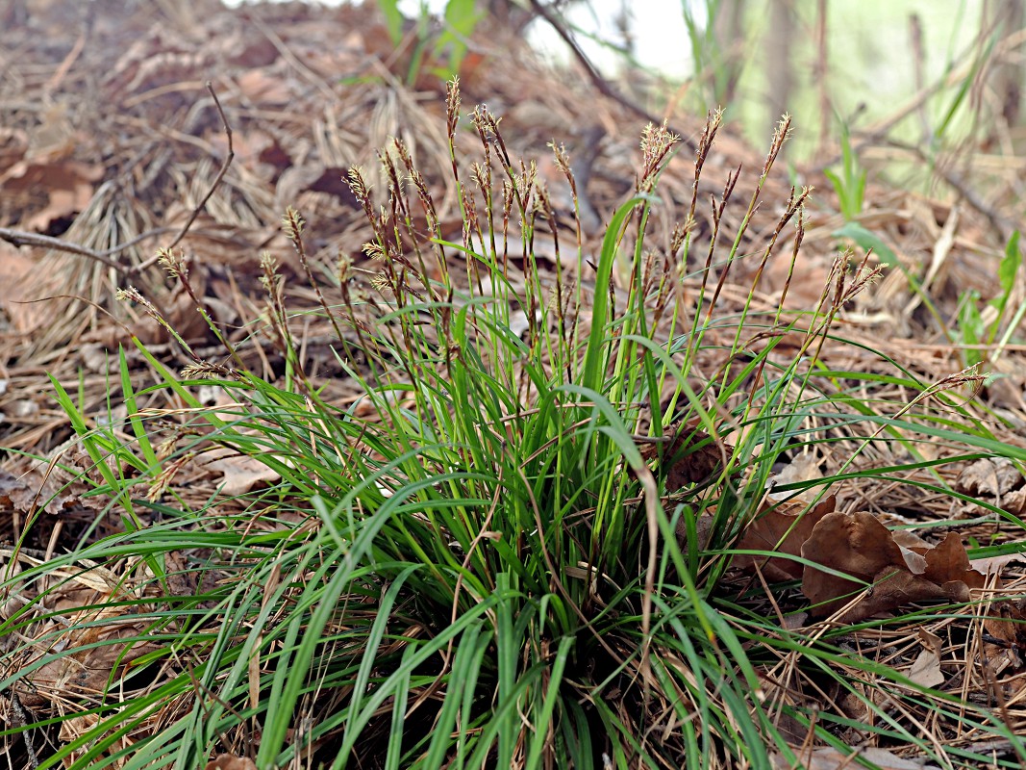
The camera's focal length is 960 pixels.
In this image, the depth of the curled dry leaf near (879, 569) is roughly 33 centimeters.
